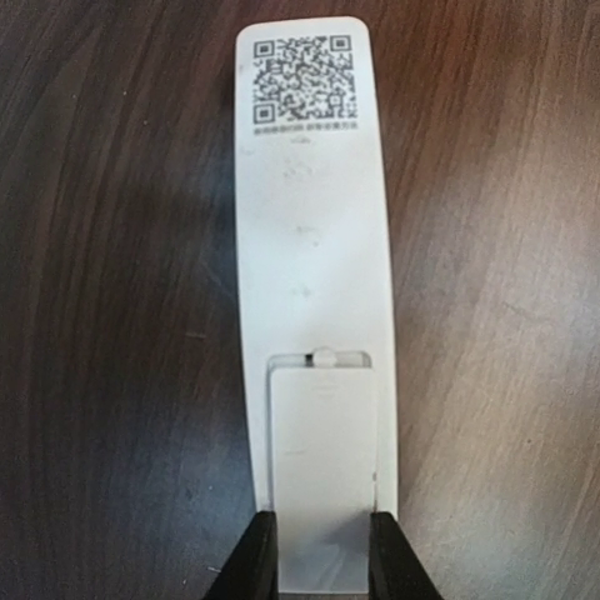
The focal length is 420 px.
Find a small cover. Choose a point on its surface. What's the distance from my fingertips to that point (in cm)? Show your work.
Where the fingertips would meet: at (322, 530), depth ~ 9.3 cm
Small cover: at (324, 461), depth ~ 9.1 cm
Ahead = object depth - fingertip depth = 9.1 - 9.3 = -0.2 cm
Right of the fingertips ~ 0.0 cm
Down from the fingertips ~ -1.9 cm
Distance = sqrt(ahead**2 + right**2 + down**2) = sqrt((-0.2)**2 + 0.0**2 + (-1.9)**2) = 1.9 cm
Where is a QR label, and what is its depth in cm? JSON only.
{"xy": [306, 70], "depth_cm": 9.3}
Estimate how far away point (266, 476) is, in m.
0.094
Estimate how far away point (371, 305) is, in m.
0.094
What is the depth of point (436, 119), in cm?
11.3
